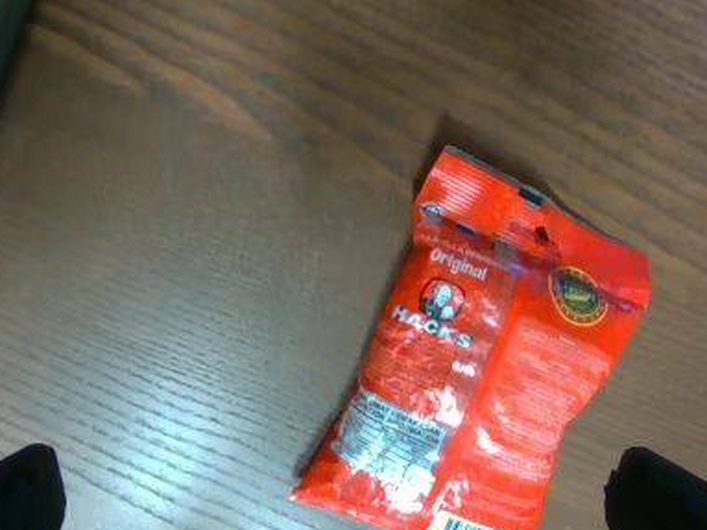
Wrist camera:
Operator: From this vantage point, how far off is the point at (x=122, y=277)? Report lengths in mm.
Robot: 266 mm
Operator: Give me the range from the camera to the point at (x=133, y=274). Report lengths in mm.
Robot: 266 mm
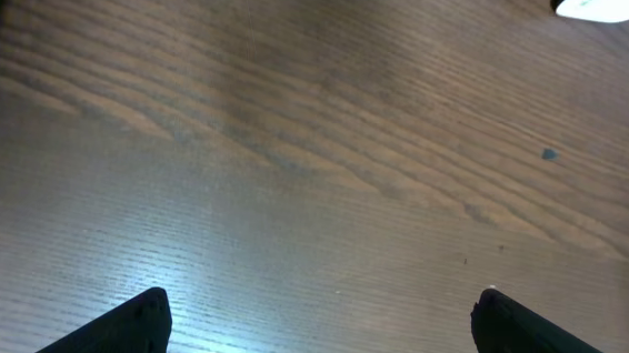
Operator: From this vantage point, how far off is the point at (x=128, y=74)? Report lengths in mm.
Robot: 246 mm
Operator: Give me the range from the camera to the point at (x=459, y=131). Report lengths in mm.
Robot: 306 mm
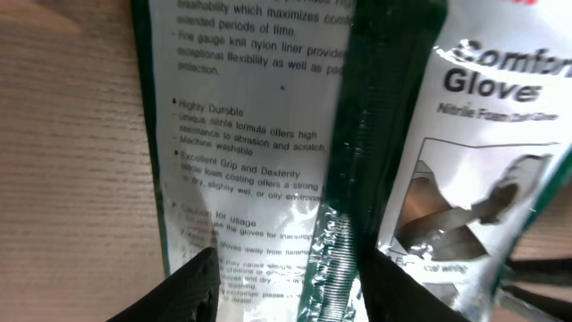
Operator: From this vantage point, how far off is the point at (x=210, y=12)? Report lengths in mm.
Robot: 75 mm
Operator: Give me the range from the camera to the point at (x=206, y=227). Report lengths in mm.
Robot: 96 mm
